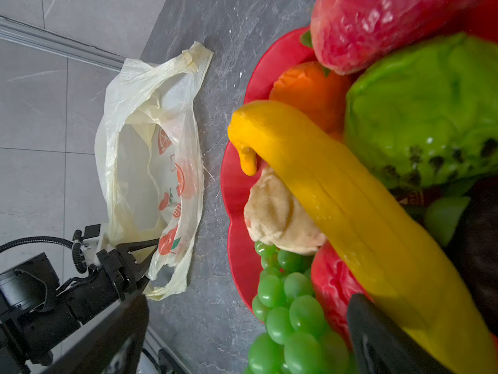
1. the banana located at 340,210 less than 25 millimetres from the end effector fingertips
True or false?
False
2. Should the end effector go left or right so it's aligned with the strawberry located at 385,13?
Right
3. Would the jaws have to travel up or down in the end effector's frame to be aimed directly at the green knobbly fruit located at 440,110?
Up
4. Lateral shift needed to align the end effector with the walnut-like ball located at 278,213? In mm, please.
Right 20 millimetres
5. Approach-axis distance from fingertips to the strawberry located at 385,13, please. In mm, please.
49 millimetres
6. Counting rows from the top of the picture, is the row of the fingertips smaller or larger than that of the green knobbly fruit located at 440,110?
Larger
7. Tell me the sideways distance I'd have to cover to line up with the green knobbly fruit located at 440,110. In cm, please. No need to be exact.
Right 8 centimetres
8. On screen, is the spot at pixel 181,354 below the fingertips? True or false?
True
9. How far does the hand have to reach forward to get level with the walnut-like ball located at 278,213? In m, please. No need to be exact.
0.05 metres
